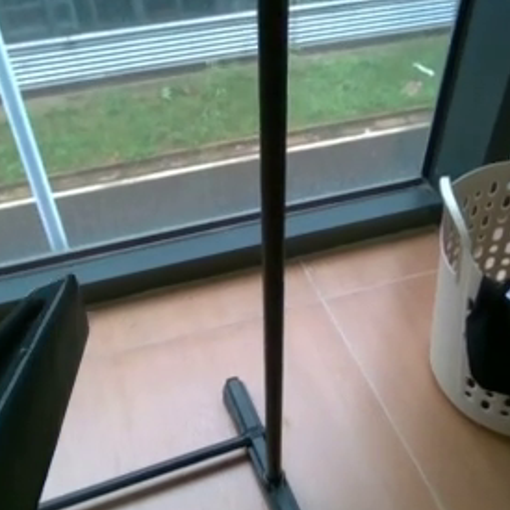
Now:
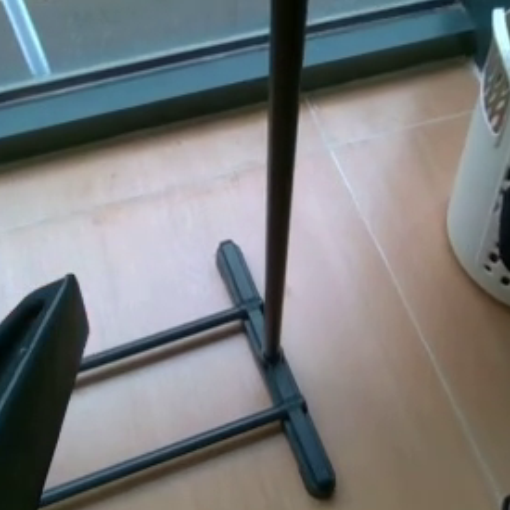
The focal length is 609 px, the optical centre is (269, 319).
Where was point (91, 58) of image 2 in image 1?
[118, 232]
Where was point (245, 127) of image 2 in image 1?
[249, 284]
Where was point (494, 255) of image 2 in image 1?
[470, 379]
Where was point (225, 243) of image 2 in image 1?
[231, 380]
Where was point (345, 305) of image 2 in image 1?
[341, 433]
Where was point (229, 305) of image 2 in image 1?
[234, 434]
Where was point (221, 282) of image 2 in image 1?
[227, 414]
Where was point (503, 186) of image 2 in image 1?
[466, 315]
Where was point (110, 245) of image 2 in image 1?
[127, 385]
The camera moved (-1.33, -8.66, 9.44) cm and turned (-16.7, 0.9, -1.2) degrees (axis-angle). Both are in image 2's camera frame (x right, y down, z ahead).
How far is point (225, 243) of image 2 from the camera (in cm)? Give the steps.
Match in image 1: (231, 380)
Lens distortion: small
Without the rotation = (231, 380) rotated by (16.7, -0.9, 1.2) degrees = (221, 200)
Shift in y = 200 − 243 = -43 px
Pixels from centre = 200 − 319 = -119 px
Depth = (focal length × move down − pixels from centre × move ahead) / shift = (609 × (-8.66) − (-119) × 9.44) / (-43) = (-5273.94 − (-1123.36)) / (-43) = -4150.58 / (-43) = 96.5 cm
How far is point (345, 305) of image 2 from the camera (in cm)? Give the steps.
Match in image 1: (341, 433)
Lens distortion: small
Without the rotation = (341, 433) rotated by (16.7, -0.9, 1.2) degrees = (330, 255)
Shift in y = 255 − 305 = -50 px
Pixels from centre = 255 − 319 = -64 px
Depth = (focal length × move down − pixels from centre × move ahead) / shift = (609 × (-8.66) − (-64) × 9.44) / (-50) = (-5273.94 − (-604.16)) / (-50) = -4669.78 / (-50) = 93.4 cm
